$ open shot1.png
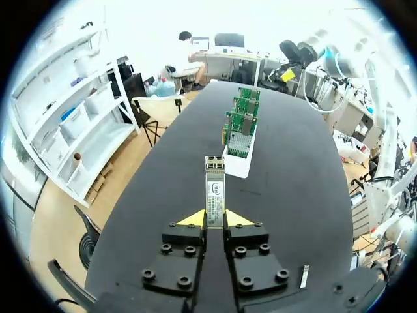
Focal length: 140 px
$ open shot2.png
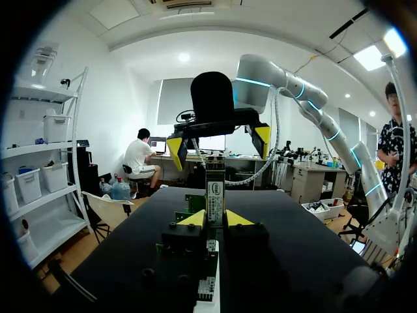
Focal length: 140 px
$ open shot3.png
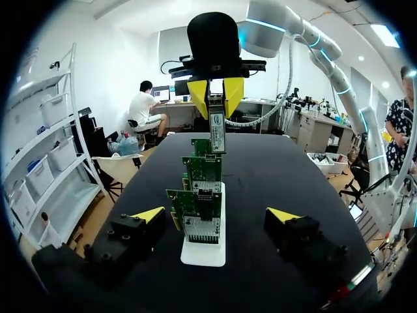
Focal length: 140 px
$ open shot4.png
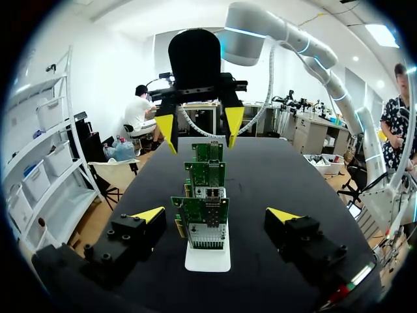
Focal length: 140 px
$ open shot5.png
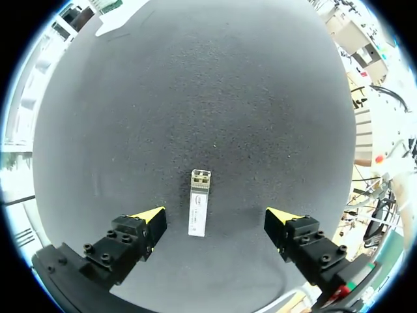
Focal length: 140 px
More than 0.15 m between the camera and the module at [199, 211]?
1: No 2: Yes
1
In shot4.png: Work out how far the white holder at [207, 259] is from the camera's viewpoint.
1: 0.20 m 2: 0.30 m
1
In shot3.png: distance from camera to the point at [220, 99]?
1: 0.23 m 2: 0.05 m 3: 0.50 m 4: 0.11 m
4
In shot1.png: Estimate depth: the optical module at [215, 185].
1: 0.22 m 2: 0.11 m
2
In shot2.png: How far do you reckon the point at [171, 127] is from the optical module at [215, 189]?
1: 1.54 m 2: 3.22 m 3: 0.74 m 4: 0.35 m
2
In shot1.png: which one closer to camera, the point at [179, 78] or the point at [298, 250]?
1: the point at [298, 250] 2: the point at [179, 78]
1
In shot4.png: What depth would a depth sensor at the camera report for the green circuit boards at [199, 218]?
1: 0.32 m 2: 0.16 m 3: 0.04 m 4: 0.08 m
2
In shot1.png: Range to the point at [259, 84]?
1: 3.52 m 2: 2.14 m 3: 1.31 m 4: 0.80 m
2
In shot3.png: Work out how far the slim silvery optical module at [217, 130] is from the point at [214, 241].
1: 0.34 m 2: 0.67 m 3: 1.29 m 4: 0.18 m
4
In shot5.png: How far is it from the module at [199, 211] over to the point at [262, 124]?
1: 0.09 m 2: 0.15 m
1
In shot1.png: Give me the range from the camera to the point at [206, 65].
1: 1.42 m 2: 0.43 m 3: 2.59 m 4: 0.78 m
3
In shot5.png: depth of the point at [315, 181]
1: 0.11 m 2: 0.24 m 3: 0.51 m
1
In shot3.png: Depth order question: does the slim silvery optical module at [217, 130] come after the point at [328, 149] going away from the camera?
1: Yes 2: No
2
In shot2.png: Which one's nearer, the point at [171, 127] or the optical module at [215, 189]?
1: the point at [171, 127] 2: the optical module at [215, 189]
2
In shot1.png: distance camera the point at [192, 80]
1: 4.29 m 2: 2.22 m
2
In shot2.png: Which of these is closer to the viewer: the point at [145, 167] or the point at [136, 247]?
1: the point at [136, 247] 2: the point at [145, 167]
1
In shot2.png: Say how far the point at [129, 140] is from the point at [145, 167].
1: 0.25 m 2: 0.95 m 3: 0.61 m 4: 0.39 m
2
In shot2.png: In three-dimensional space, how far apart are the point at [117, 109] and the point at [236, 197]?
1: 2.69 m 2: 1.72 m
1
